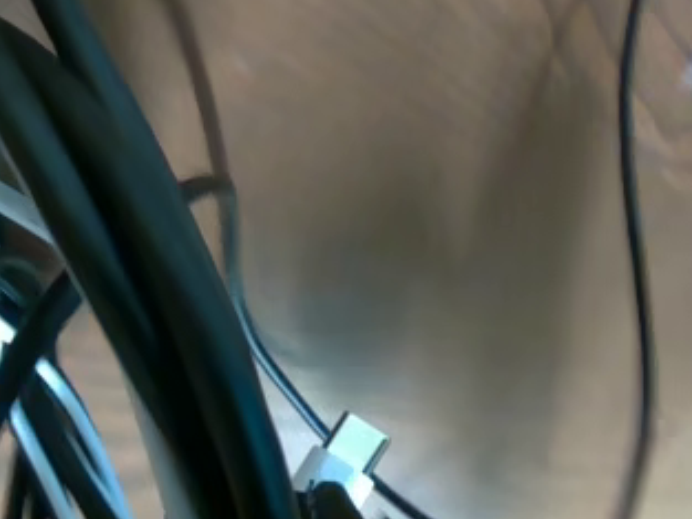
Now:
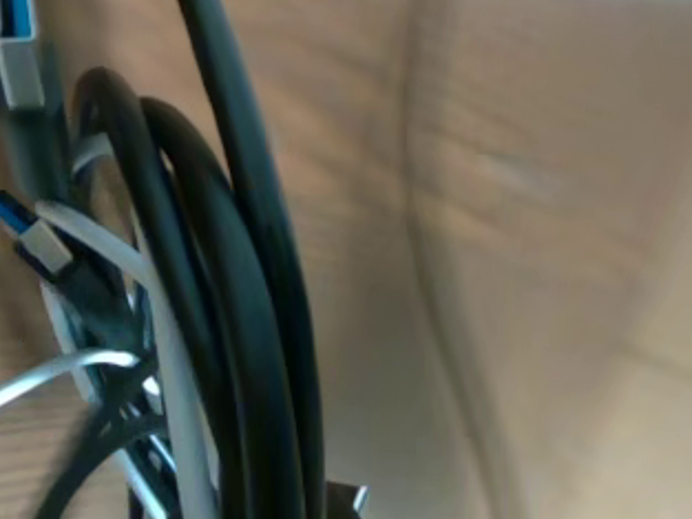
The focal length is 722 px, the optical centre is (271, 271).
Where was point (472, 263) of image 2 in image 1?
[640, 176]
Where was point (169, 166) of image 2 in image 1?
on the gripper
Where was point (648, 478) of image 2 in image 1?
out of view
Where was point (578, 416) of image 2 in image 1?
[674, 388]
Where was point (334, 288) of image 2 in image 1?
[518, 144]
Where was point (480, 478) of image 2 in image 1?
[573, 409]
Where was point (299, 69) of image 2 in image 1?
out of view
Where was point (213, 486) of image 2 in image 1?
on the gripper
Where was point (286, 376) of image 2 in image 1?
on the gripper
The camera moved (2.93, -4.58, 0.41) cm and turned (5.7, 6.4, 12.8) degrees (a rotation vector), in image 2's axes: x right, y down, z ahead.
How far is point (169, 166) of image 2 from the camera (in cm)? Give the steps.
In image 1: it moves with the camera, so can't triangulate
Estimated depth ≈ 7.7 cm
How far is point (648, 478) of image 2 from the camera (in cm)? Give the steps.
In image 1: out of view, so can't triangulate
Estimated depth ≈ 81.2 cm
